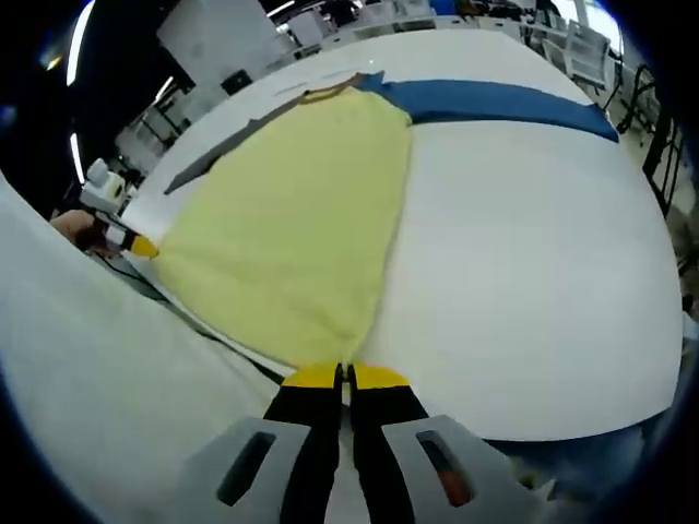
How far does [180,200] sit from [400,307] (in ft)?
1.574

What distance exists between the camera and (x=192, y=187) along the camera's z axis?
38.3cm

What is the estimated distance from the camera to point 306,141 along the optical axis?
25.6 cm

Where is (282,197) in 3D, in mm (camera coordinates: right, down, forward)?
(-62, -63, 213)

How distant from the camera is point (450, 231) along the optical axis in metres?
0.133

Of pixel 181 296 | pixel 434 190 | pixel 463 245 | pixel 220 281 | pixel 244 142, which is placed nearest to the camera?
pixel 463 245

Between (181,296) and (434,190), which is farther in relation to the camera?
(181,296)

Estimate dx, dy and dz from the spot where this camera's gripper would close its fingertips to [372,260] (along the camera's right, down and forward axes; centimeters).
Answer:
(0.5, -5.7, 1.5)

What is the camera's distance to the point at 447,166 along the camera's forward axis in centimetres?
15.8

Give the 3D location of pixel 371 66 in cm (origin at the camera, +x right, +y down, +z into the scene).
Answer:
(5.6, -42.6, 36.5)

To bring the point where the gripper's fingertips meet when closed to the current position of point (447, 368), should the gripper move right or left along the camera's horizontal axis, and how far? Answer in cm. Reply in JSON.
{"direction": "right", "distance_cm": 3.9}

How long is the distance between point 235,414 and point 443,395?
140 millimetres

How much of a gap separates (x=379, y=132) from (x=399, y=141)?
31 millimetres

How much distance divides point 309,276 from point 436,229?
3.45 inches

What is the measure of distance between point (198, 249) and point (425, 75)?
0.409 metres

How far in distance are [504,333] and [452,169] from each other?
0.124m

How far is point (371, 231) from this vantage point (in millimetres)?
153

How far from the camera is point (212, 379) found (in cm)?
14.8

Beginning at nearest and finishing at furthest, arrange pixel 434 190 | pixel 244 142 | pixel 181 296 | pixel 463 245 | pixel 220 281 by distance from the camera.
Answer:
pixel 463 245, pixel 434 190, pixel 220 281, pixel 181 296, pixel 244 142

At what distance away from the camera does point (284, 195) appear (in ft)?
0.694

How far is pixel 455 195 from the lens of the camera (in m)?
0.143

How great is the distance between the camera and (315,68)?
55.3cm

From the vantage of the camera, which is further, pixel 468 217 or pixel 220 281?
pixel 220 281

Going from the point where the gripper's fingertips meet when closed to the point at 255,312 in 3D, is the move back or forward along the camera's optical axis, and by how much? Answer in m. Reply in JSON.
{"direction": "forward", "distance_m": 0.029}

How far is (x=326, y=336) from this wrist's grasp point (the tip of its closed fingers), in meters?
0.026

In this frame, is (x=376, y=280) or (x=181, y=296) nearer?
(x=376, y=280)

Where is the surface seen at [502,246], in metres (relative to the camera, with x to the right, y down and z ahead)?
(0.093, -0.010, 0.114)
